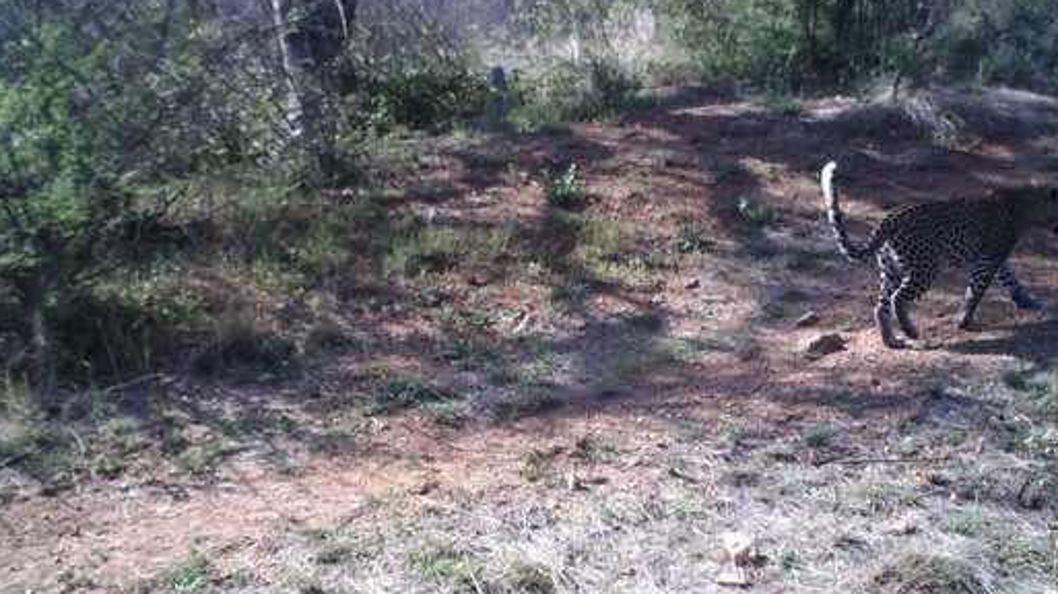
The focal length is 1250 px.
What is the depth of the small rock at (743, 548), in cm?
512.5
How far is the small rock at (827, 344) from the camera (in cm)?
743.0
